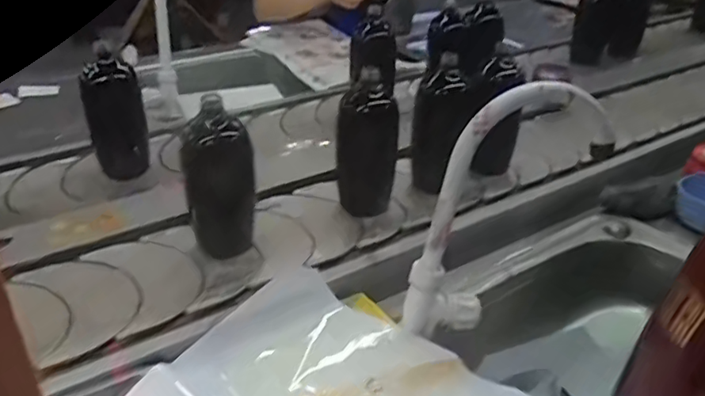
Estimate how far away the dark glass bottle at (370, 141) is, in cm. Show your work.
Endpoints: (366, 66), (366, 217)
Actual span: about 20.5 cm
Span in pixels = 217 - 66 = 151 px
Focal length: about 600 px
Distance from the camera = focal length * actual span / span in pixels = 600 * 20.5 / 151 = 81.5 cm
